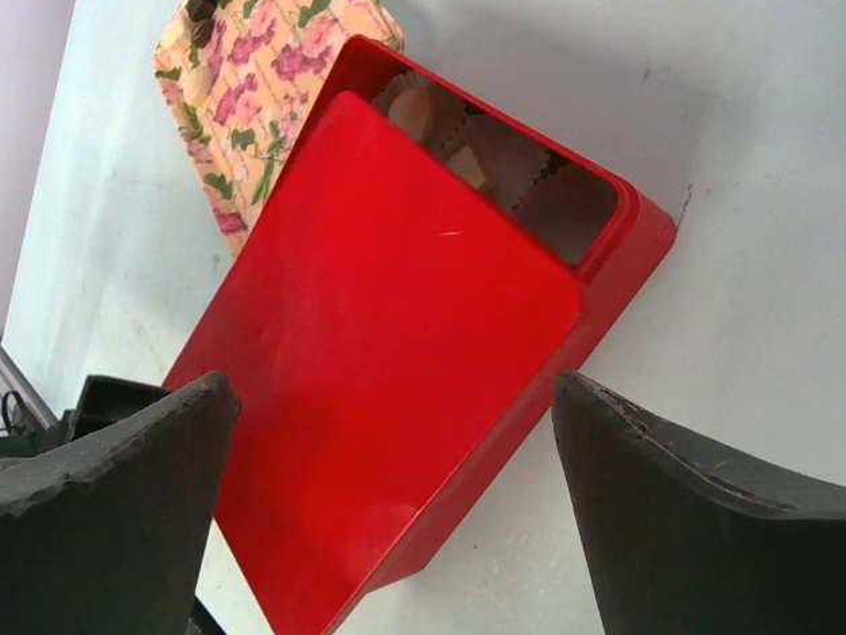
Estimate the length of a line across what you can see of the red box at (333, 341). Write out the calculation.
True span ≈ 19.8 cm
Edges: (225, 281), (518, 444)
Span in pixels = √((518 - 225)² + (444 - 281)²) = 335 px
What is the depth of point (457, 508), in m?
0.306
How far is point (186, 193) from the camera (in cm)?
54.9
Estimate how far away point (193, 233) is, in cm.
53.5
